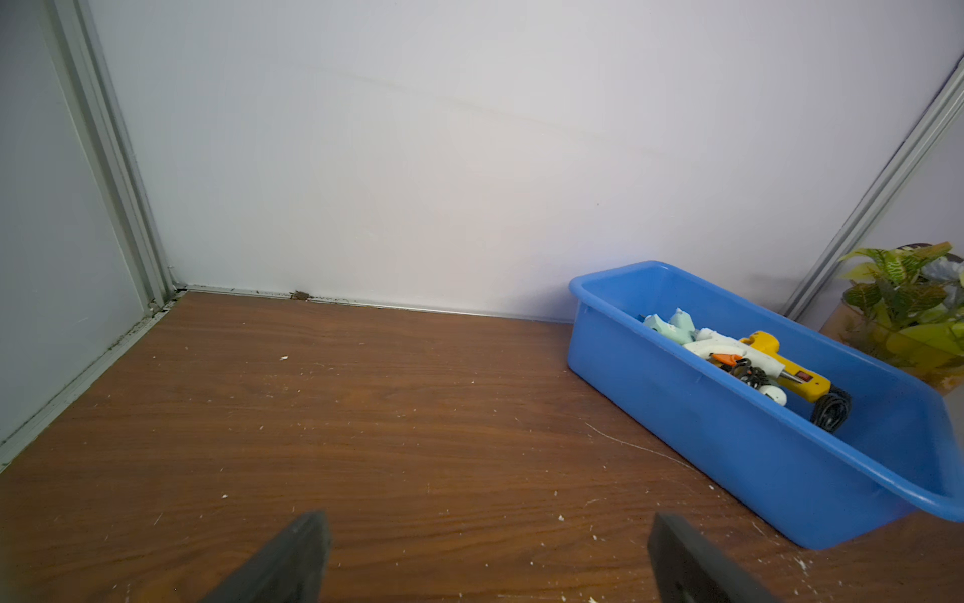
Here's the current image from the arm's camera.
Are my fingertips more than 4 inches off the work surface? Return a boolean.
true

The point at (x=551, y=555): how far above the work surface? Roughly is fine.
0 inches

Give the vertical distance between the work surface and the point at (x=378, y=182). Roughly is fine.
7 inches

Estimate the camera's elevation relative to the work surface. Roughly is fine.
12 inches

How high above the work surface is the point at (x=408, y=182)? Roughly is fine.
7 inches

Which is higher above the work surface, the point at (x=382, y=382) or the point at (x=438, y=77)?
the point at (x=438, y=77)

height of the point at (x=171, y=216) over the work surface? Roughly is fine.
3 inches

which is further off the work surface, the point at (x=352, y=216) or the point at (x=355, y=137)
the point at (x=355, y=137)

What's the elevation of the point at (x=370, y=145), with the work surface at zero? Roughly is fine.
9 inches

